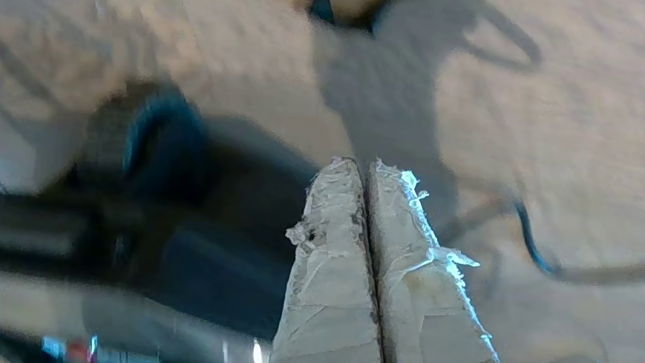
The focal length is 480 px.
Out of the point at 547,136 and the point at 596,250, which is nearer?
the point at 547,136

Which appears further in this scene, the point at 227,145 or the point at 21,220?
the point at 227,145

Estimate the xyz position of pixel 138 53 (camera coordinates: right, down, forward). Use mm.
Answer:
(-186, -128, 489)

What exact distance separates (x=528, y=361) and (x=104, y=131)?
715 millimetres

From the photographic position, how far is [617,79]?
0.39 m

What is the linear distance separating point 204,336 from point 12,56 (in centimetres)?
41.5

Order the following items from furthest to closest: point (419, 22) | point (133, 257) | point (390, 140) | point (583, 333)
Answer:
point (583, 333) > point (390, 140) > point (419, 22) > point (133, 257)

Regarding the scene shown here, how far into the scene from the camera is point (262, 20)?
428mm

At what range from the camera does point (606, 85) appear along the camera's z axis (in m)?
0.39

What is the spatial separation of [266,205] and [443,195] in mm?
196

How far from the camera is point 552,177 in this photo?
1.555ft

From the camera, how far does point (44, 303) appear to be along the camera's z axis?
35.3cm

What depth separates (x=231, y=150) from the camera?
551 millimetres

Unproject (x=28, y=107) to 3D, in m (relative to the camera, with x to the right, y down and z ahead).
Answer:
(-0.364, -0.091, 0.594)

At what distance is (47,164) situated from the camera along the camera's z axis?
672mm

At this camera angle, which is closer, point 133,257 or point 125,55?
point 133,257

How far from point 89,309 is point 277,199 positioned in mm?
213

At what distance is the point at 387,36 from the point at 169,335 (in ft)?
0.96

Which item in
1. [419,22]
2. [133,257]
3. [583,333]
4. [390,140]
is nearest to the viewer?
[133,257]

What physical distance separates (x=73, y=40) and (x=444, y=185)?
1.365 ft

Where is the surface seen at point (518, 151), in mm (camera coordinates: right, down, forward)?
(188, -29, 462)

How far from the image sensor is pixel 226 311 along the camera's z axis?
332 mm

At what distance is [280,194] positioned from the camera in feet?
1.66
